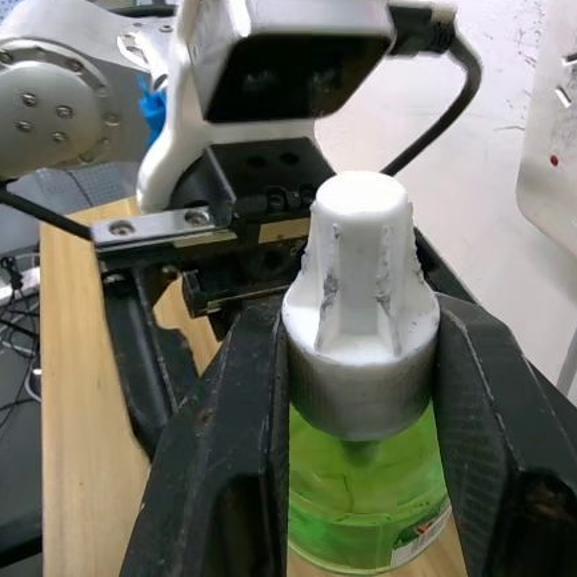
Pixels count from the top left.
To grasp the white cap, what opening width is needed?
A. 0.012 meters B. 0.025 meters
B
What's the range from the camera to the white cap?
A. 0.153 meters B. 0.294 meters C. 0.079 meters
C
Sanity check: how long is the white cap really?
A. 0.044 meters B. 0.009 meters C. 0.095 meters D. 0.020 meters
A
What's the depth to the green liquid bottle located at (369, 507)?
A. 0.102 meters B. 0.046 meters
A
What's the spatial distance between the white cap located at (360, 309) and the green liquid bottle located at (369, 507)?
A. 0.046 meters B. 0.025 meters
A
